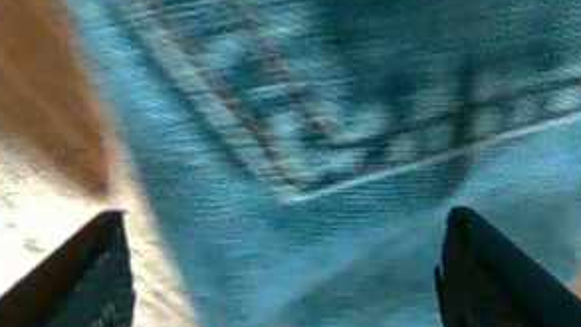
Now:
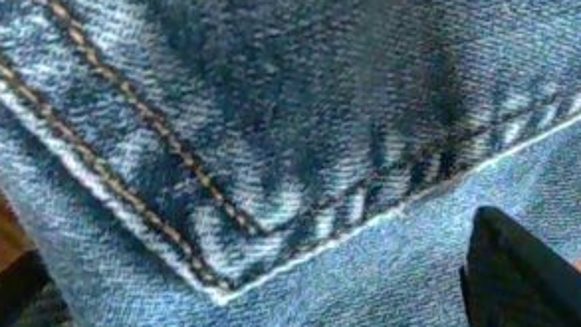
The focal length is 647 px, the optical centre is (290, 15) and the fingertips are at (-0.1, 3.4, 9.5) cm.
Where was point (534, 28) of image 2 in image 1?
out of view
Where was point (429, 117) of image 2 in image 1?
[530, 57]
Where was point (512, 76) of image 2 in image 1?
out of view
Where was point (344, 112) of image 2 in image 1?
[443, 39]
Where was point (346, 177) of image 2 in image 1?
[433, 106]
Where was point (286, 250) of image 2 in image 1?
[363, 165]
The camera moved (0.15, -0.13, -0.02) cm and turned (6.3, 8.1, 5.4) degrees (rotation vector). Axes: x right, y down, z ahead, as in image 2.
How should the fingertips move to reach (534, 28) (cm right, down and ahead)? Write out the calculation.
In image 1: out of view, so can't triangulate
Estimated depth ≈ 9.2 cm
Right of the camera = (x − centre x) × depth ÷ focal length = (534 − 290) × 9.2 ÷ 647 = 3.5 cm
Down from the camera = (y − centre y) × depth ÷ focal length = (28 − 15) × 9.2 ÷ 647 = 0.2 cm
From the fingertips = (right, down, depth) − fingertips = (3.5, 0.2, 9.2) − (-0.1, 3.4, 9.5) = (3.6, -3.2, -0.3) cm
Between the fingers? no
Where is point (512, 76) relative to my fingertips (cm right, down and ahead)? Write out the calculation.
In image 1: out of view, so can't triangulate
Estimated depth ≈ 9.3 cm
Right of the camera = (x − centre x) × depth ÷ focal length = (512 − 290) × 9.3 ÷ 647 = 3.2 cm
Down from the camera = (y − centre y) × depth ÷ focal length = (76 − 15) × 9.3 ÷ 647 = 0.9 cm
From the fingertips = (right, down, depth) − fingertips = (3.2, 0.9, 9.3) − (-0.1, 3.4, 9.5) = (3.3, -2.5, -0.2) cm
Between the fingers? no
